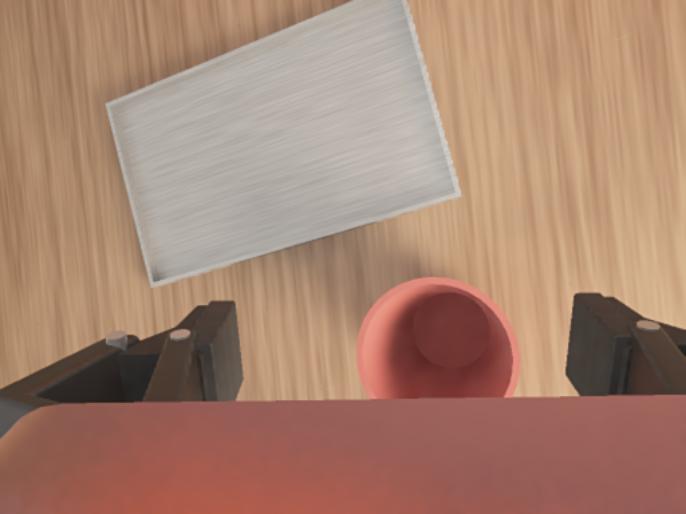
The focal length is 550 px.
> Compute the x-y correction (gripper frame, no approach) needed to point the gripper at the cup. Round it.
right by 1 inch, down by 3 inches
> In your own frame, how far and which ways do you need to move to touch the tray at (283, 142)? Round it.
left by 2 inches, up by 1 inch, forward by 9 inches
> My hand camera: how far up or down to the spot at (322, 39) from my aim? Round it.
up by 3 inches
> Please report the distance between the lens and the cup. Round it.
13 inches
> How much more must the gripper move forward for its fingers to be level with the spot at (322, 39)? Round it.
9 inches
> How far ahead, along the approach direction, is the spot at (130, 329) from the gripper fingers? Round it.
8 inches
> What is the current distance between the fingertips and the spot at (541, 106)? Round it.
8 inches
